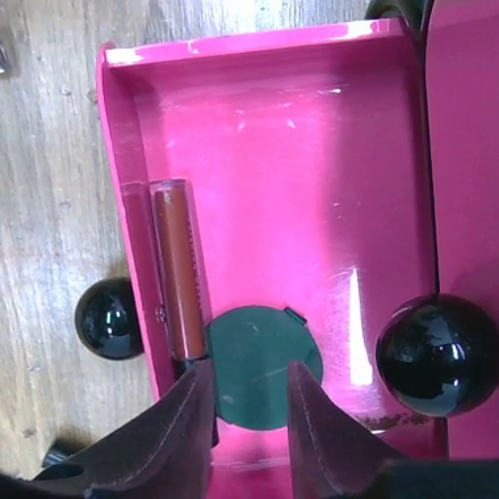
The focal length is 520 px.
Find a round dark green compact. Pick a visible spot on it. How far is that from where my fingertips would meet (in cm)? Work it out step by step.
Where the fingertips would meet: pixel (249, 373), depth ≈ 14.9 cm
Round dark green compact: pixel (254, 340), depth ≈ 20.3 cm
Ahead = object depth − fingertip depth = 20.3 − 14.9 = 5.4 cm
Right of the fingertips ≈ 0.0 cm
Down from the fingertips ≈ -0.6 cm
Straight-line distance = √(ahead² + right² + down²) = √(5.4² + 0.0² + (-0.6)²) = 5.4 cm
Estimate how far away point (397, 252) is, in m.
0.203
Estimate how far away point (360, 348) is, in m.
0.213
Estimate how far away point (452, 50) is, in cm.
11.8
